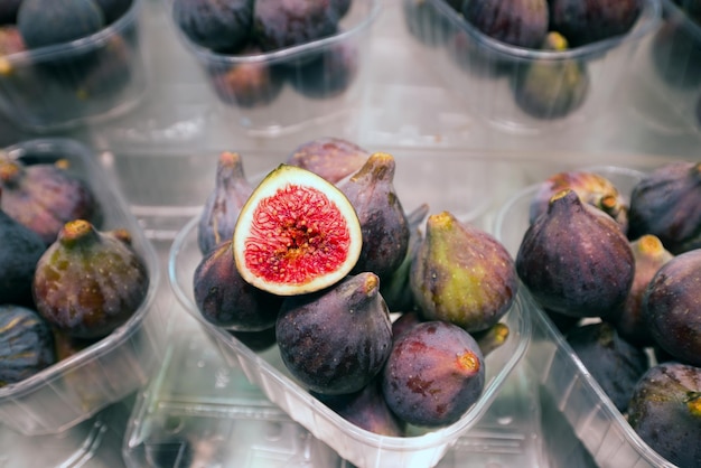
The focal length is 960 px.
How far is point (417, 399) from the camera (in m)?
0.351
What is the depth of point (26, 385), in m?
0.380
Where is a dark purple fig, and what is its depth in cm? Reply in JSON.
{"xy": [576, 259], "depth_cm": 36.9}
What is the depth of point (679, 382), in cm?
35.2
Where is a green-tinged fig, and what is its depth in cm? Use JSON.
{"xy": [296, 233], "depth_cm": 36.4}
